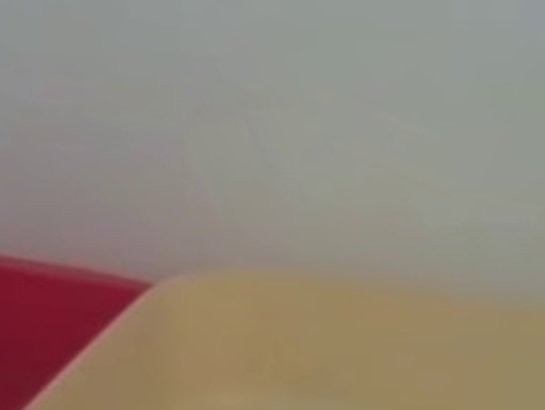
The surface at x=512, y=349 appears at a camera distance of 39 cm.
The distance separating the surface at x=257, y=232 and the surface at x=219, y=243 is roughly 2 cm.
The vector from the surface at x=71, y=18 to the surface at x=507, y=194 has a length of 23 cm.
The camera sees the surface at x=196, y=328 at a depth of 42 cm.
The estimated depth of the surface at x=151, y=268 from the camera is 46 cm.
